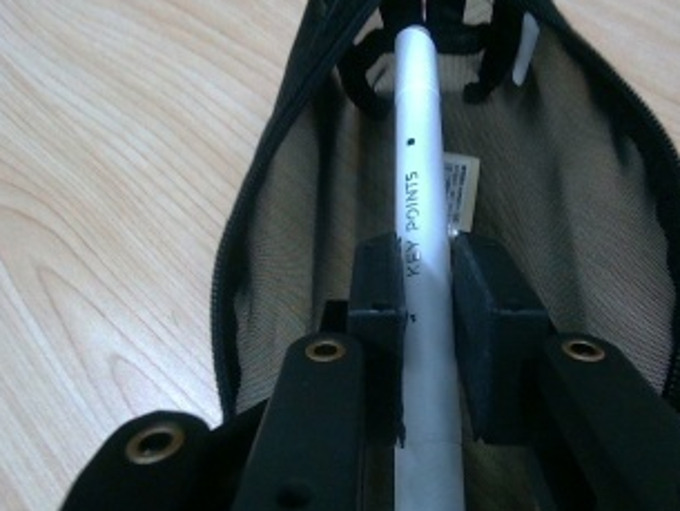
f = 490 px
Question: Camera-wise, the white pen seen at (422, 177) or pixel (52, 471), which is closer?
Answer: The white pen seen at (422, 177)

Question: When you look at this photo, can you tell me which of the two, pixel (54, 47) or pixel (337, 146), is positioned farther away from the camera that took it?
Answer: Pixel (54, 47)

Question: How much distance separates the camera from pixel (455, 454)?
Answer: 87 mm

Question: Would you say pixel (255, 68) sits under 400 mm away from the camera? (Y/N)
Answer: Y

